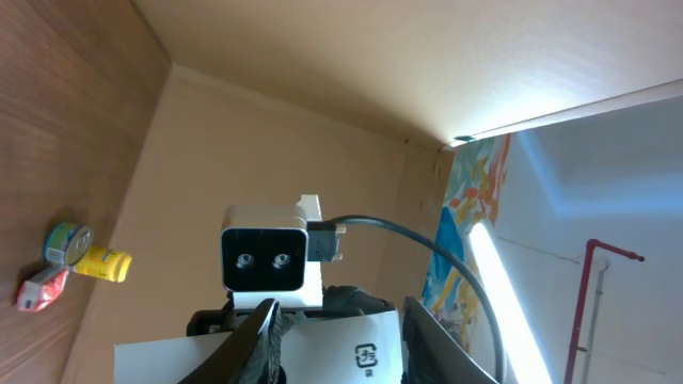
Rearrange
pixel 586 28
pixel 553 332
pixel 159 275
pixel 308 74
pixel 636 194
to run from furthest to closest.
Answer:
pixel 553 332, pixel 636 194, pixel 159 275, pixel 308 74, pixel 586 28

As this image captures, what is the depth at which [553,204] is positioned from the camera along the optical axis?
2.842 m

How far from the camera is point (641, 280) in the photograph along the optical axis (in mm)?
2199

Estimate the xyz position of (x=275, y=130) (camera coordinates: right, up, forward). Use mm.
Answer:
(-165, 155, 862)

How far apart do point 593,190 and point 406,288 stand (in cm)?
236.2

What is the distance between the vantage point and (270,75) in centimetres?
73.9

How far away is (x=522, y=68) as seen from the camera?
485 millimetres

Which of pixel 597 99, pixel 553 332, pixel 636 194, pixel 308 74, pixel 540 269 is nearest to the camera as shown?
pixel 597 99

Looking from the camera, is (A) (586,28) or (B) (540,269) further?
(B) (540,269)

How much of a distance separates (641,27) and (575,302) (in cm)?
265.2

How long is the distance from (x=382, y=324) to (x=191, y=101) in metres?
0.801

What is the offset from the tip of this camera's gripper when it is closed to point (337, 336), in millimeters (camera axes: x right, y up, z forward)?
(-1, -37, 74)

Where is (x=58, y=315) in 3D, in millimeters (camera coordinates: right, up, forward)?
(-542, -233, 653)

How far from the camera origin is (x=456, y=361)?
2.39 inches

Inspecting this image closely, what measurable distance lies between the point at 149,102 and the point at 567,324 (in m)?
2.872

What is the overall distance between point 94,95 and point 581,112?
79.2 cm

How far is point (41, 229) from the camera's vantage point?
1.717 feet

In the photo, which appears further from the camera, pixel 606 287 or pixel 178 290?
pixel 606 287

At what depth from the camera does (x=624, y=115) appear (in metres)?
2.462

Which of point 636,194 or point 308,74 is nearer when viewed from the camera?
point 308,74

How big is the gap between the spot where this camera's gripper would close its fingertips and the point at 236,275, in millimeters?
92

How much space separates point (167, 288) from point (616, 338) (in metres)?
2.774

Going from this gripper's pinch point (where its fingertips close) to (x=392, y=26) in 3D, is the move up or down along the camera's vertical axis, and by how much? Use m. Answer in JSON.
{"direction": "up", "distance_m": 0.263}

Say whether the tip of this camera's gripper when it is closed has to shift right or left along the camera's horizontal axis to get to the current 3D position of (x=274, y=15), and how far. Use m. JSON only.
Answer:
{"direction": "left", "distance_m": 0.101}

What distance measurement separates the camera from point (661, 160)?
2212 millimetres

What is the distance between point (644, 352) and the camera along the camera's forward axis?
2125 mm

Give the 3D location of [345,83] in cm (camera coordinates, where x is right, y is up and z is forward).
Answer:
(0.6, 21.7, 68.5)
